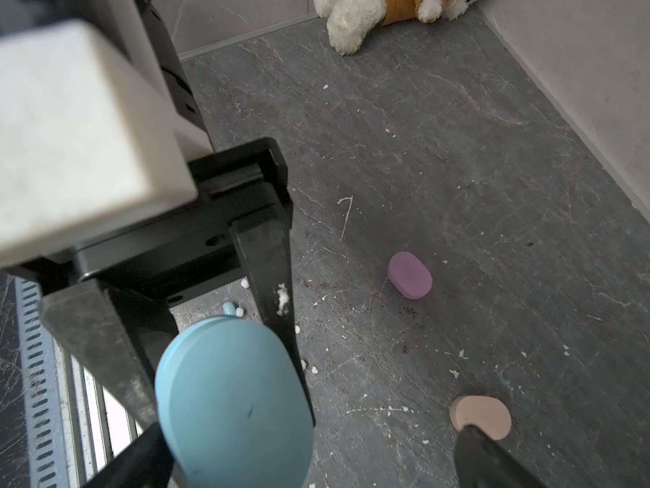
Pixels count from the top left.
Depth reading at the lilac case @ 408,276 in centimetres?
Around 38.2 cm
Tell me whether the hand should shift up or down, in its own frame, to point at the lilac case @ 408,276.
Down
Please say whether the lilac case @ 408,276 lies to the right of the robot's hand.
Yes
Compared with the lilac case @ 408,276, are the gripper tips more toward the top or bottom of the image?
Bottom
